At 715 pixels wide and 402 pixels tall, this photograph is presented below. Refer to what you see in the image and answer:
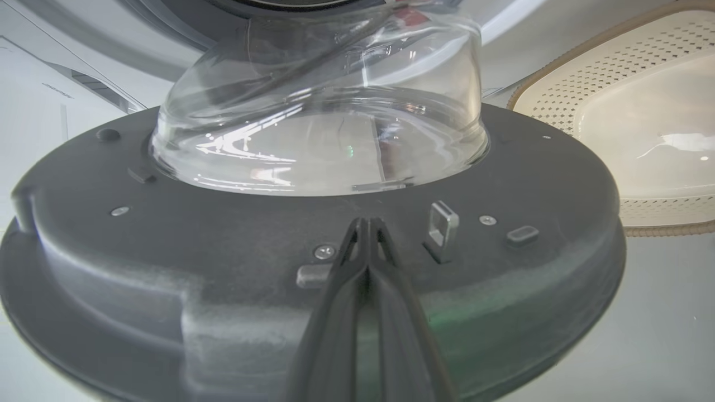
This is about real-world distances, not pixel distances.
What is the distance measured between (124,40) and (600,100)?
0.565 meters

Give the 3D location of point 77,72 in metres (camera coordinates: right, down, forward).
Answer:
(-0.300, -0.159, 0.286)

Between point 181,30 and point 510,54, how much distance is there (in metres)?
0.398

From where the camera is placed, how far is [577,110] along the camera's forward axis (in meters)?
0.380

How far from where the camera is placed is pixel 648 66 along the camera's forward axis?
0.305m

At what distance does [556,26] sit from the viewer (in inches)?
12.07

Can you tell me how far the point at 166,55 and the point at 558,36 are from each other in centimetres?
44.8

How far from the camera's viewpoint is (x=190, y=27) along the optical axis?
27.6cm

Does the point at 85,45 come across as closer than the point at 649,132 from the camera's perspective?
Yes

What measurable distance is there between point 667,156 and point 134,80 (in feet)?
2.214

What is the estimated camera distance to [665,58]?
288mm

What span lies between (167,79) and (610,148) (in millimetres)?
597

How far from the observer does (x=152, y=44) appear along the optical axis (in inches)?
10.78

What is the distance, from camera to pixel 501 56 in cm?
38.4

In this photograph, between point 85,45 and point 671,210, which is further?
point 671,210

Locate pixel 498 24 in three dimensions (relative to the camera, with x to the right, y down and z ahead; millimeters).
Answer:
(162, -226, 316)

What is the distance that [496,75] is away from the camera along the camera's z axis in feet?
1.462

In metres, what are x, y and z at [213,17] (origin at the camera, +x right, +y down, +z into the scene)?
(-0.150, -0.212, 0.286)

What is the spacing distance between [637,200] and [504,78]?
0.267 m

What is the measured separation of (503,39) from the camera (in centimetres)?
33.8
